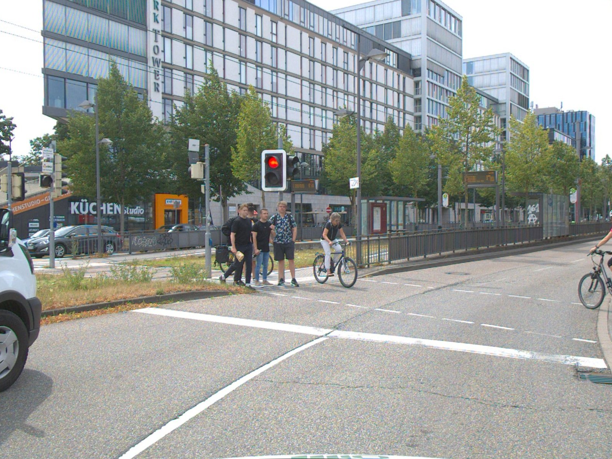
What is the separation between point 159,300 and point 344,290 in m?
4.45

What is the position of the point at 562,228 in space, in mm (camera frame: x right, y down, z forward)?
(16951, -58, 40725)

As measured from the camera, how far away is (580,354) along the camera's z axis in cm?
734

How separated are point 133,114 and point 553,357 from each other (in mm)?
35497

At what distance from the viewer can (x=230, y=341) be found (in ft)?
24.8

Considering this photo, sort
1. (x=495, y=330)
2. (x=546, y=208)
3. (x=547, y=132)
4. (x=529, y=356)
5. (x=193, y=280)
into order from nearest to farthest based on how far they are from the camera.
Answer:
(x=529, y=356), (x=495, y=330), (x=193, y=280), (x=547, y=132), (x=546, y=208)

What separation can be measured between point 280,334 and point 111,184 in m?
33.2

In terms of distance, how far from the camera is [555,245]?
36022 mm

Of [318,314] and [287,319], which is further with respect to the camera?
[318,314]

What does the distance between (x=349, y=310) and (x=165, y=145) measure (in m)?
33.1

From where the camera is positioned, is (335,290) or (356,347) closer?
(356,347)

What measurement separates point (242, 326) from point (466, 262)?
51.7 feet

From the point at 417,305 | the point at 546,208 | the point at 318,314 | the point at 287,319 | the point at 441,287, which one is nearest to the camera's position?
the point at 287,319

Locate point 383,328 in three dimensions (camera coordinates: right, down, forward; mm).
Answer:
(1118, 1366, 8936)

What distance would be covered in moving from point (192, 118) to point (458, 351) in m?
40.5

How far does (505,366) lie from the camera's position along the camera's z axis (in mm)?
6688

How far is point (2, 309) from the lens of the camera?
17.9ft

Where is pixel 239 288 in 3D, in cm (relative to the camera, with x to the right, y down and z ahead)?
(-137, 117, 1282)

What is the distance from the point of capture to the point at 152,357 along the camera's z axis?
661 cm

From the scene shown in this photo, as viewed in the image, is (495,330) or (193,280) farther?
(193,280)

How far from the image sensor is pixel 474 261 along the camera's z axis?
939 inches

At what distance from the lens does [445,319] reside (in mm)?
9754

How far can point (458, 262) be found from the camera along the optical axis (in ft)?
75.0
